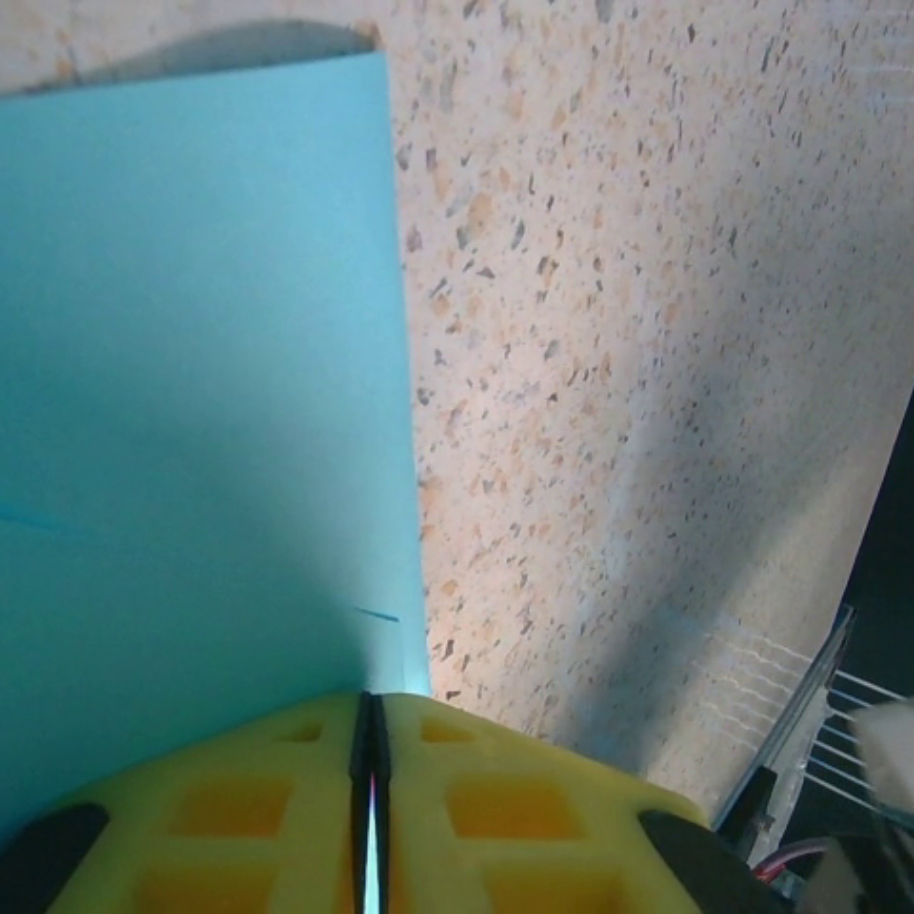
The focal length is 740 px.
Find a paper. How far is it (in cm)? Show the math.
Position in the image: (86, 515)
Edge pixels: (45, 97), (88, 777)
Span in the image = sqrt((88 - 45)^2 + (777 - 97)^2) = 681 px
True span ≈ 5.5 cm
Distance = focal length * true span / span in the image = 740 * 5.5 / 681 = 6.0 cm
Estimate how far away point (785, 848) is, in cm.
58.0
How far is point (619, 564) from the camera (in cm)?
15.5
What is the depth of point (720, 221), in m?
0.140
